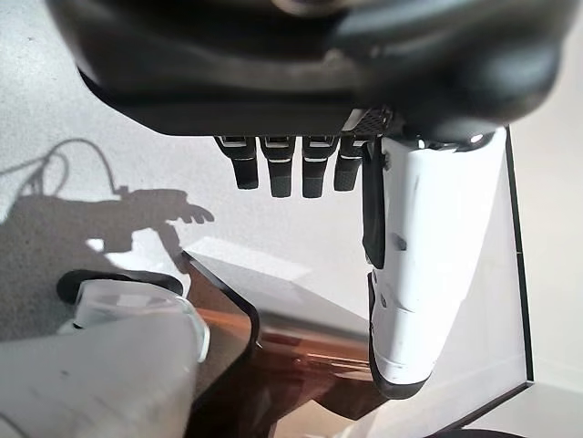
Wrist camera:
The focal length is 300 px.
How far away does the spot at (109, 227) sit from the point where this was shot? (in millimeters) 497 mm
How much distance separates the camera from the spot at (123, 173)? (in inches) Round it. 20 in
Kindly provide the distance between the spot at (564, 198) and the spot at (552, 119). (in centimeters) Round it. 41 cm
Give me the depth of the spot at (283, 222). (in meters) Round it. 0.71 m
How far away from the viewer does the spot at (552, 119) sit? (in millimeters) 1460 mm
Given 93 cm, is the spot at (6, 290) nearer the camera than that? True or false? True
